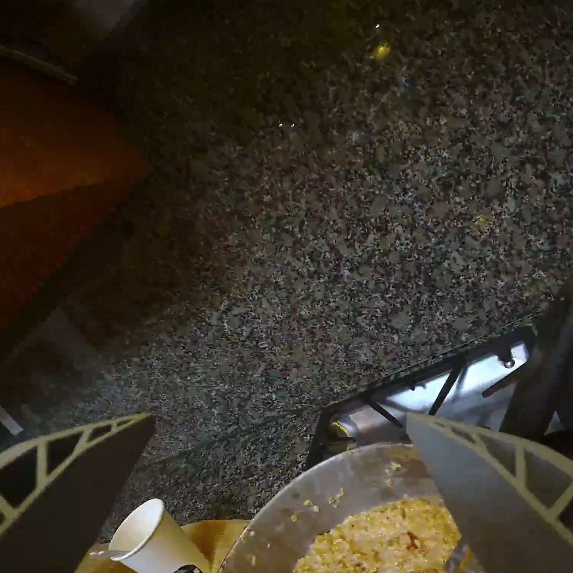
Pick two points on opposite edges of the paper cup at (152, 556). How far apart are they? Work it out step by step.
Actual span ≈ 7.1 cm
Opposite edges: (135, 570), (184, 532)
Apparent span = √((184 − 135)² + (570 − 532)²) = 62 px
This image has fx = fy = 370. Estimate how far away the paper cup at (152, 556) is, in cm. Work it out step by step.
Distance = focal length × actual span / apparent span = 370 × 7.1 / 62 = 42.4 cm
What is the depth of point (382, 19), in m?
0.370
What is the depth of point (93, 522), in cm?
7.7
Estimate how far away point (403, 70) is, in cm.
39.1
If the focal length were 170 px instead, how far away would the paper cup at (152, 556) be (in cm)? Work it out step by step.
Distance = focal length × actual span / apparent span = 170 × 7.1 / 62 = 19.5 cm
